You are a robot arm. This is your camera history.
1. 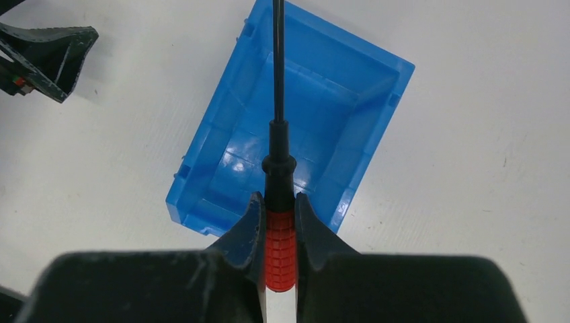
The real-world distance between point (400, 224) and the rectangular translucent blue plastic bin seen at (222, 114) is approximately twenty-six centimetres.
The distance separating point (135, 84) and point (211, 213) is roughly nineteen centimetres.
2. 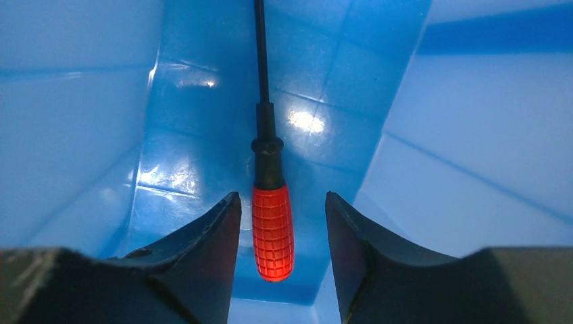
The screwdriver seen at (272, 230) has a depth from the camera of sixteen centimetres.
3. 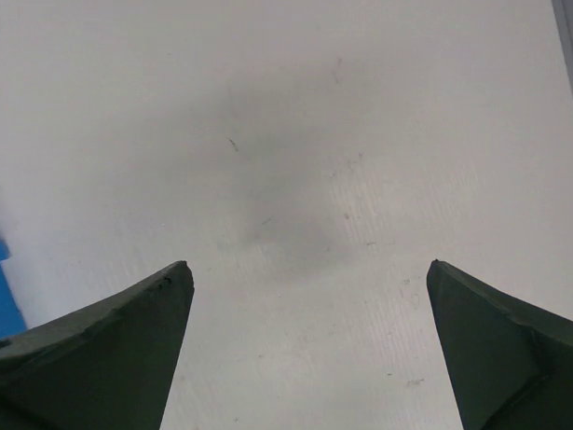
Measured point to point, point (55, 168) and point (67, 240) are six centimetres apart.
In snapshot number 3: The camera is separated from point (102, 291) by thirty-five centimetres.
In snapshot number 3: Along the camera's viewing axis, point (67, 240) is thirty-four centimetres out.
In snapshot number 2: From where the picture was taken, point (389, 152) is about sixteen centimetres away.
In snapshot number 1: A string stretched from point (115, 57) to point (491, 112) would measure forty-eight centimetres.
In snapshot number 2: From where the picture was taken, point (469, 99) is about twelve centimetres away.
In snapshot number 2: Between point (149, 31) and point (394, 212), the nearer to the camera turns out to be point (149, 31).
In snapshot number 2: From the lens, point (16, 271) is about three centimetres away.
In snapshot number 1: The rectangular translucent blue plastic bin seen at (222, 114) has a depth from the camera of twenty-eight centimetres.
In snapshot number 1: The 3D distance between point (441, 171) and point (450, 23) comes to nineteen centimetres.
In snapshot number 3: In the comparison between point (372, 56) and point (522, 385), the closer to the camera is point (522, 385).
